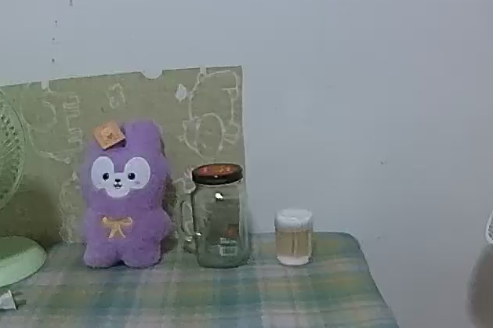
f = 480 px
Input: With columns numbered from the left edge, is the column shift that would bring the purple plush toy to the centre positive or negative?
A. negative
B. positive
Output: B
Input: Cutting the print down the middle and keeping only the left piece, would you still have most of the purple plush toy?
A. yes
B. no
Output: A
